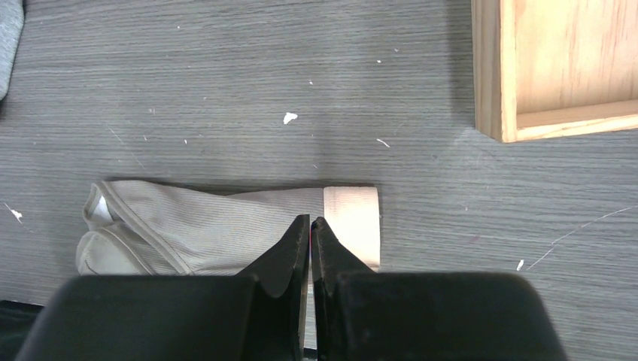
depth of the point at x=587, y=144 Estimated at 190 millimeters.
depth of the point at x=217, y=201 Estimated at 229 millimeters.
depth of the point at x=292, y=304 Estimated at 76 millimeters.
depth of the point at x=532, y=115 Estimated at 181 millimeters.
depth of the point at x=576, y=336 Estimated at 223 millimeters.
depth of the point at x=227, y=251 Estimated at 235 millimeters.
